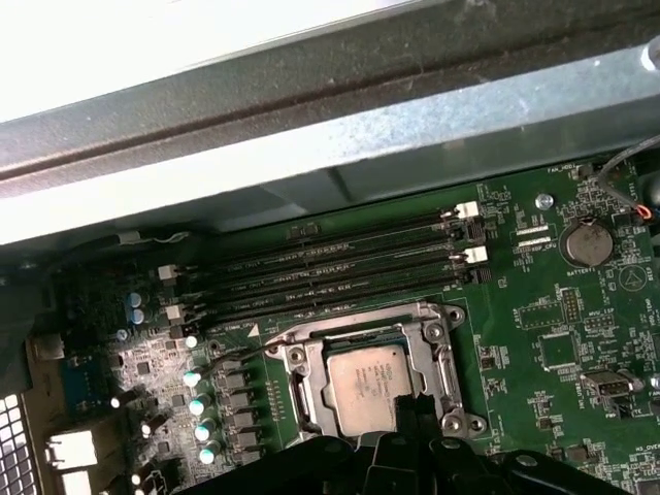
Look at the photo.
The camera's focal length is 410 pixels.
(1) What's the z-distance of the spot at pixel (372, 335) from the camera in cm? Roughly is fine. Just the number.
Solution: 20
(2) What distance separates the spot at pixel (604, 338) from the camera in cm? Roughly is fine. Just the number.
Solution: 19
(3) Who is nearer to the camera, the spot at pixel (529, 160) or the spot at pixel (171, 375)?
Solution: spot at pixel (529, 160)
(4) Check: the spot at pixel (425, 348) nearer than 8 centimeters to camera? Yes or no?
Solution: no
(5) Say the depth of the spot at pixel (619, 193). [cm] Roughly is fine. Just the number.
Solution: 18
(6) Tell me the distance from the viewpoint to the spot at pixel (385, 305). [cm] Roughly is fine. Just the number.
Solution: 20
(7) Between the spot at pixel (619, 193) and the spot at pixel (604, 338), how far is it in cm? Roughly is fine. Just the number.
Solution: 7
